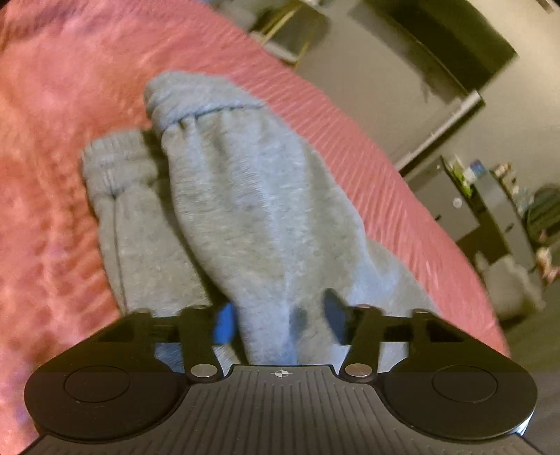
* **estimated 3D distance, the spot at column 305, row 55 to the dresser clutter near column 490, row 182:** 154.0 centimetres
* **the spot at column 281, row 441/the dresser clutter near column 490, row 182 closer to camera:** the spot at column 281, row 441
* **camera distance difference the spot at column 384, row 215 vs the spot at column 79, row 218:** 23.8 centimetres
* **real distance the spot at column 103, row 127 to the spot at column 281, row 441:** 23.9 centimetres
